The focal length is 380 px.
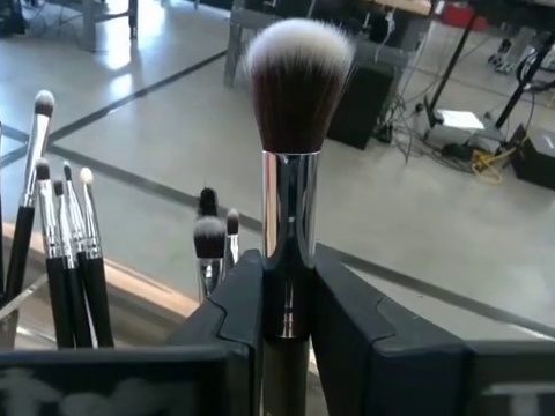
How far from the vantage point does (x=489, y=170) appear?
8.347 ft

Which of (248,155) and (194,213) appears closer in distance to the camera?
(194,213)

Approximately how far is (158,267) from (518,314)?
1412 mm

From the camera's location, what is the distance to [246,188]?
181.6cm

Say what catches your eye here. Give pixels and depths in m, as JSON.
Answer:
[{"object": "held brush", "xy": [294, 138], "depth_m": 0.077}]

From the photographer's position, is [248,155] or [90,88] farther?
[90,88]

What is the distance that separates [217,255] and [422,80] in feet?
13.112

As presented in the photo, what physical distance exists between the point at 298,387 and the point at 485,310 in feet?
5.533

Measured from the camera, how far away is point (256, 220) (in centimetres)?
164.9

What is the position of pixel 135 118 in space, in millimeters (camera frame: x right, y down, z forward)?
(-834, -527, 2155)

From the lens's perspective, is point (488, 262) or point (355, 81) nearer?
point (488, 262)

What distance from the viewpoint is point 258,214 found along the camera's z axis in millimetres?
1680

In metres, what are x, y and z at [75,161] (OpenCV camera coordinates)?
(-0.960, -0.223, 1.724)

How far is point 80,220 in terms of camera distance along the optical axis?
14.4 cm

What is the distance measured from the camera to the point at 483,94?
364.7cm

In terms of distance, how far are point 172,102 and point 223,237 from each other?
2484 millimetres

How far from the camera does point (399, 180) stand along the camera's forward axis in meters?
2.207

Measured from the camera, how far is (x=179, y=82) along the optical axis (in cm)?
269.6
